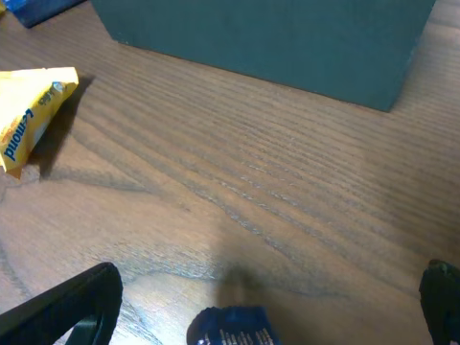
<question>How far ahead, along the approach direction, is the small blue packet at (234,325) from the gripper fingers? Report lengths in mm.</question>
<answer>roughly 12 mm</answer>
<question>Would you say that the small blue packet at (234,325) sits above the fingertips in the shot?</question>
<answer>no</answer>
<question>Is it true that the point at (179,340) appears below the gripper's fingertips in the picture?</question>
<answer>yes</answer>
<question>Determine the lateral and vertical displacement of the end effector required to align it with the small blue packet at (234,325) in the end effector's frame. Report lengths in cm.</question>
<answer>left: 1.3 cm, then down: 3.2 cm</answer>
